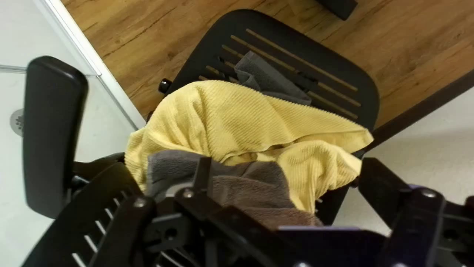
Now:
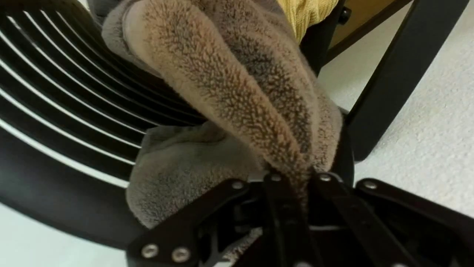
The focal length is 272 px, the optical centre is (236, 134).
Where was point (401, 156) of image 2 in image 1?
out of view
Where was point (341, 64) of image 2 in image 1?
hidden
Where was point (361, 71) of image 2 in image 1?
[357, 209]
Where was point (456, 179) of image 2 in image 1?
out of view
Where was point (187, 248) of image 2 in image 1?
on the gripper
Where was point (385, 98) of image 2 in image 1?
out of view
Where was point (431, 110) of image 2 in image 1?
out of view
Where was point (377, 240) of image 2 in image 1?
on the gripper
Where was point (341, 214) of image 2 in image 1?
on the gripper
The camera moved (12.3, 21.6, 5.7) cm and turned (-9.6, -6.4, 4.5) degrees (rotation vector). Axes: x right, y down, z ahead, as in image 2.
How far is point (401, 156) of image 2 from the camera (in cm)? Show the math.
In image 1: out of view, so can't triangulate
Estimated depth ≈ 36.3 cm
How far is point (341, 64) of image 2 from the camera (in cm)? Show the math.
In image 1: hidden, so can't triangulate
Estimated depth ≈ 82.0 cm
